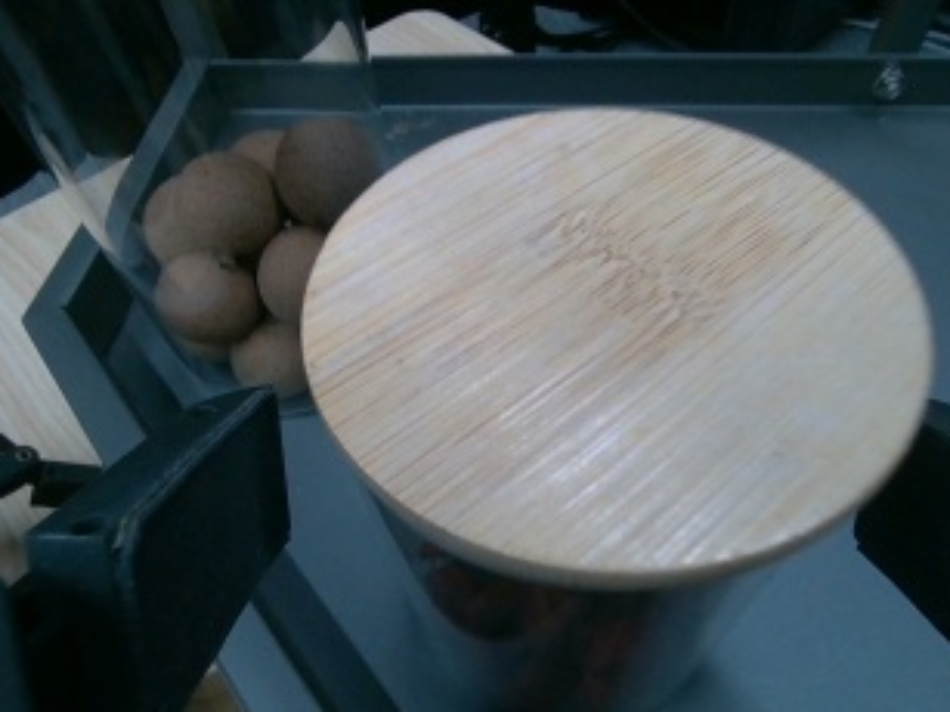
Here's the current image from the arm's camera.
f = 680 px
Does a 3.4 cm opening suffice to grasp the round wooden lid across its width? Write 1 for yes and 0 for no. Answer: 0
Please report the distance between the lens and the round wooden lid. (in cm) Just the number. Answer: 6.9
